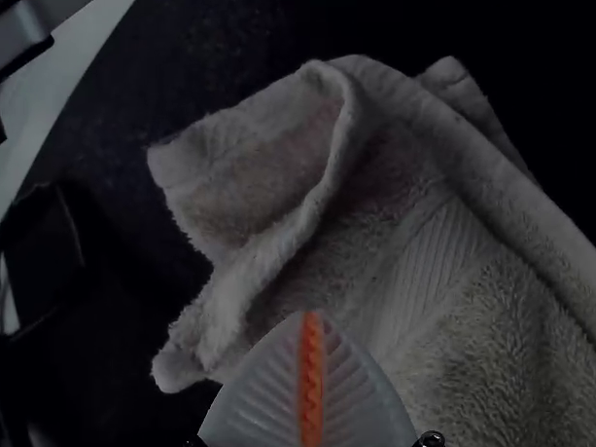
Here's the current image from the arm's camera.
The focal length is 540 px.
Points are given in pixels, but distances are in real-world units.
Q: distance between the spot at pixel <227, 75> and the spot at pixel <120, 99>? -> 0.10 m
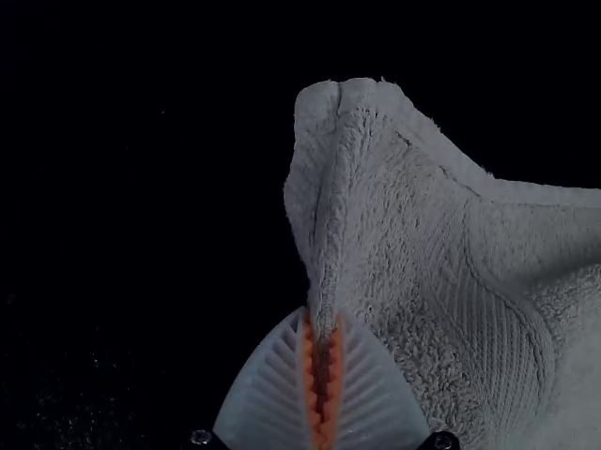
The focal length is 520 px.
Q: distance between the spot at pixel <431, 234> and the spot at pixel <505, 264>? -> 0.03 m
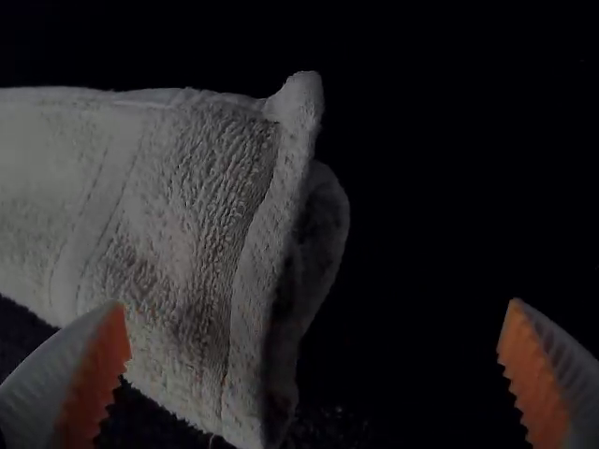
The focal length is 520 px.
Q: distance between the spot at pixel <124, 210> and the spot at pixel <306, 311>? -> 0.06 m
